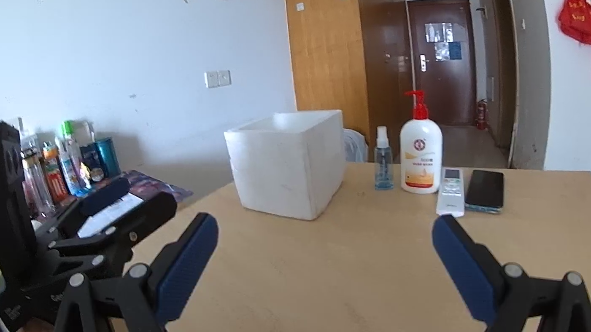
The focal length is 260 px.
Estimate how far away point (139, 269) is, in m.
0.062
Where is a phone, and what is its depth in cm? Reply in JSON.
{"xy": [485, 190], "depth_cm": 42.4}
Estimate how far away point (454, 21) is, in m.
3.363
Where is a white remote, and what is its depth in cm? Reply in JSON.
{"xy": [452, 191], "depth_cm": 42.9}
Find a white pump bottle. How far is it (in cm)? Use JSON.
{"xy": [421, 156], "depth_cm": 45.7}
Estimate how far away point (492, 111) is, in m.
2.946
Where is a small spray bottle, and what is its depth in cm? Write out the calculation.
Location: (382, 164)
Endpoints: (384, 126), (384, 189)
Size in the image = 189 - 126 = 63 px
True size ≈ 13.1 cm
Depth = focal length * true size / size in the image = 260 * 13.1 / 63 = 54.1 cm
